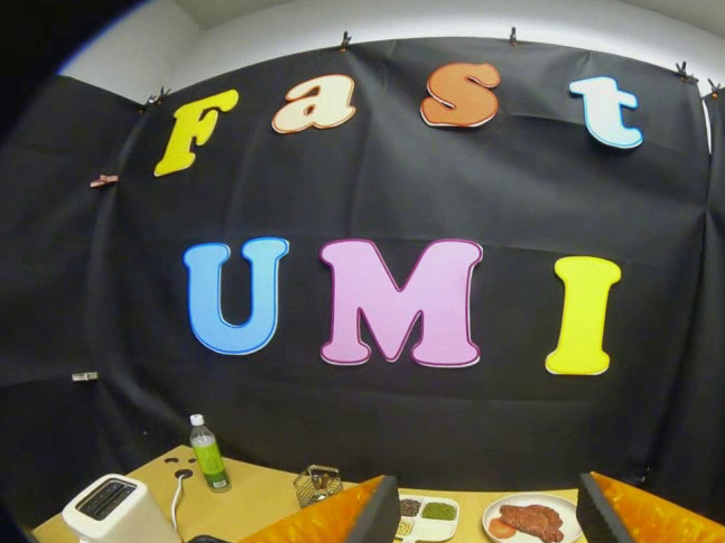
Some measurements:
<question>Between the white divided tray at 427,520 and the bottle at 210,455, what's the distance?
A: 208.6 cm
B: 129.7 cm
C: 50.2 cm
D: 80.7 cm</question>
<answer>C</answer>
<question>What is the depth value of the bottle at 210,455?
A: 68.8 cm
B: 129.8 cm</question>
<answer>A</answer>
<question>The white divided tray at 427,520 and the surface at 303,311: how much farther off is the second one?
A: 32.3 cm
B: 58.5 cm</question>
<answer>A</answer>
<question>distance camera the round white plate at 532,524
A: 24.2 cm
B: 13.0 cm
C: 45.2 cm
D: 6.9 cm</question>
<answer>C</answer>
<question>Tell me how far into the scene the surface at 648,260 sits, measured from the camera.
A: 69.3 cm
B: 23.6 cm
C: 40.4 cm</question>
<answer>A</answer>
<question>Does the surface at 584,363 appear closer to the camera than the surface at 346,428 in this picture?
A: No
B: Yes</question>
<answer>B</answer>
